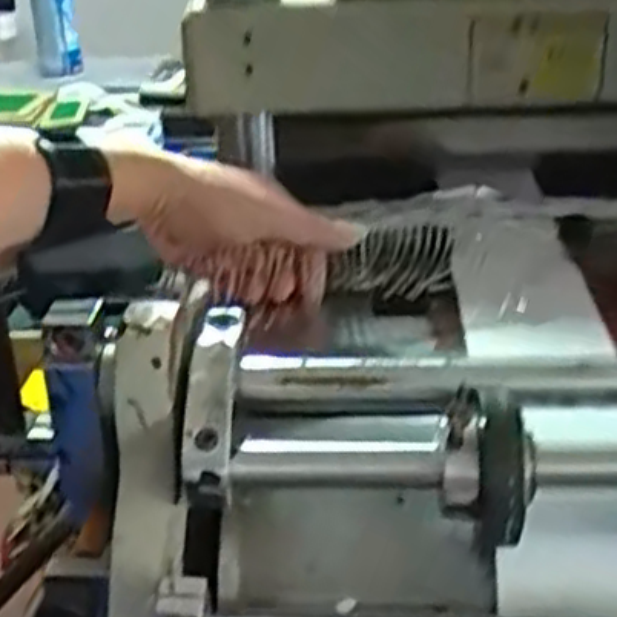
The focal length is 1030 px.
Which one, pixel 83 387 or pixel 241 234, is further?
pixel 241 234

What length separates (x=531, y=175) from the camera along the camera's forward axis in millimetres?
821

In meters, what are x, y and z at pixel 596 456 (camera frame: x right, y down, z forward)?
(0.118, 0.061, 0.424)

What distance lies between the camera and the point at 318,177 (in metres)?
0.900

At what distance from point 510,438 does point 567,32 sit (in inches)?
14.26

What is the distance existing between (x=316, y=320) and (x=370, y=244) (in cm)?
5.6

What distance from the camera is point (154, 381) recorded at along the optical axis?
43.8cm

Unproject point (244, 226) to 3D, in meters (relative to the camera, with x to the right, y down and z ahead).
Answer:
(-0.035, -0.045, 0.573)

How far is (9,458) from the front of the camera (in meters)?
0.660

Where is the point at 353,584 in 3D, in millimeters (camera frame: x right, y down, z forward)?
(21, 128, 474)

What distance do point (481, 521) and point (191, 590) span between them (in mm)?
124

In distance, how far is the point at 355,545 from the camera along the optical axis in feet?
1.521

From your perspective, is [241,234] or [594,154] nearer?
[241,234]

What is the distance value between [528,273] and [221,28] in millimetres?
263

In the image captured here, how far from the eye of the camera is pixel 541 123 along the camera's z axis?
0.774 meters

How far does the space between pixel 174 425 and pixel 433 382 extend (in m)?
0.115

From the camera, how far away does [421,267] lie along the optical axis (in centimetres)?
65.6

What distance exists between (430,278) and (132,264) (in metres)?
0.209

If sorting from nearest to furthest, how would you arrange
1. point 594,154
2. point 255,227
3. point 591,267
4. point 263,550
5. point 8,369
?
point 263,550 < point 255,227 < point 8,369 < point 591,267 < point 594,154

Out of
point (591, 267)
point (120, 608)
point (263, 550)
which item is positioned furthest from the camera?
point (591, 267)

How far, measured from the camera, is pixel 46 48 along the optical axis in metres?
1.684

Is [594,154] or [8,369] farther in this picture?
[594,154]

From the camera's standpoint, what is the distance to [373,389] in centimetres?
45.8
